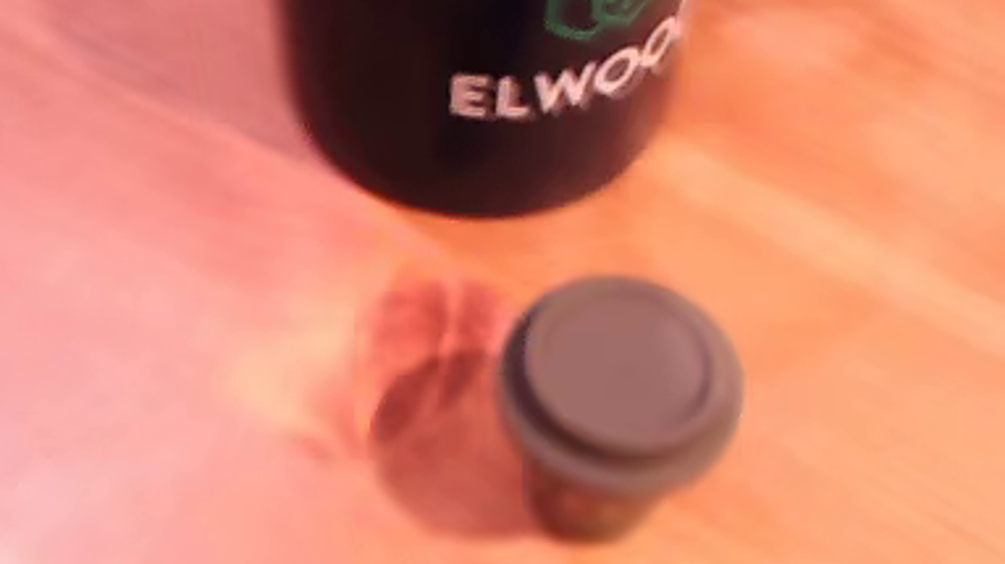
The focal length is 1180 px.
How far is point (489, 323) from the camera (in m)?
0.215
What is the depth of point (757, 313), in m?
0.222
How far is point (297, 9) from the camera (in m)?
0.200
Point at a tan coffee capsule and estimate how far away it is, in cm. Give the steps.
Position in the image: (617, 371)
Edge pixels: (515, 438), (735, 358)
Size in the image = √((735 - 515)² + (438 - 358)²) = 234 px
Actual size ≈ 3.4 cm
Distance = focal length × actual size / size in the image = 1180 × 3.4 / 234 = 17.1 cm
